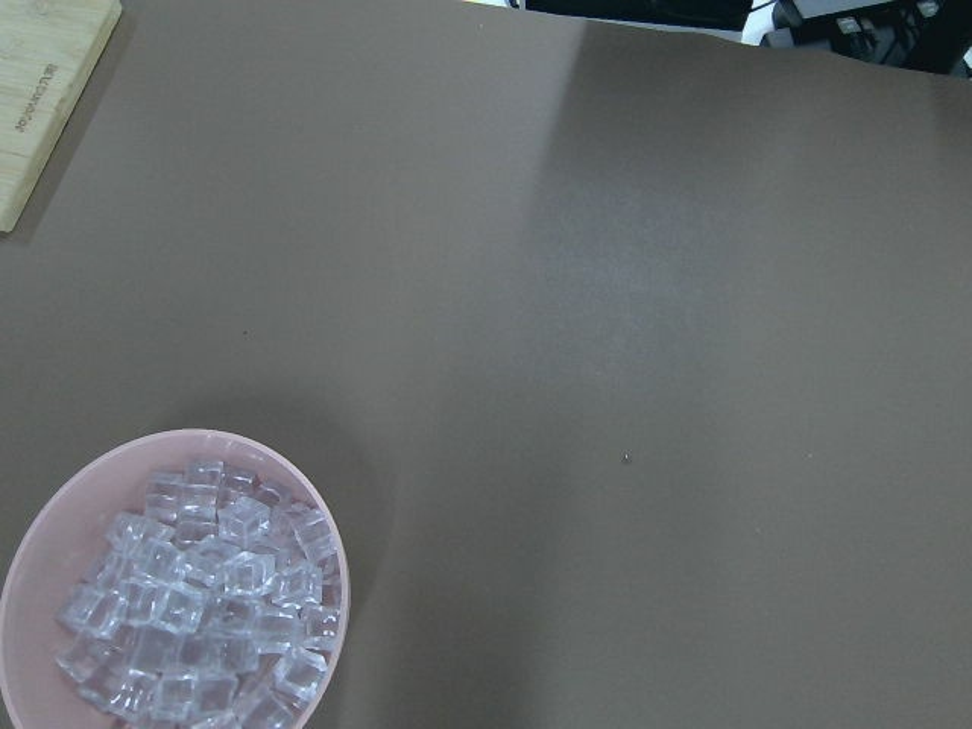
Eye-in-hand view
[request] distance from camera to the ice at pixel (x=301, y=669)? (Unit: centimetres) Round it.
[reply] Estimated at 40cm.
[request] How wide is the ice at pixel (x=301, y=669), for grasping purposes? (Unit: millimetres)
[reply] About 28mm.
